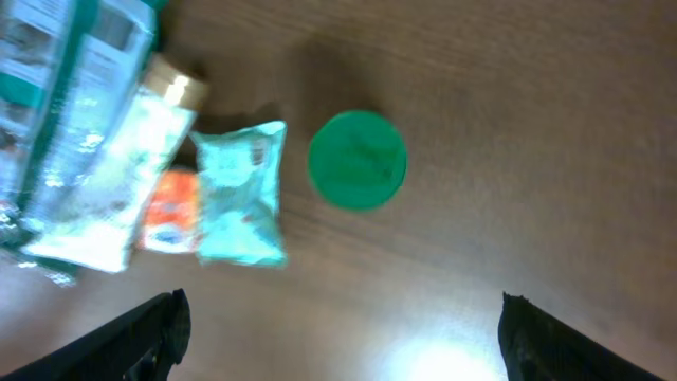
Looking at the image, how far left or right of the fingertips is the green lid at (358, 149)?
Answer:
1.4 centimetres to the right.
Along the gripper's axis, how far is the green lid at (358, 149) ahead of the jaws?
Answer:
14.2 centimetres.
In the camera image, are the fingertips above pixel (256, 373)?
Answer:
Yes.
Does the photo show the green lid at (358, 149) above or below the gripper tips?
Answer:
Above.
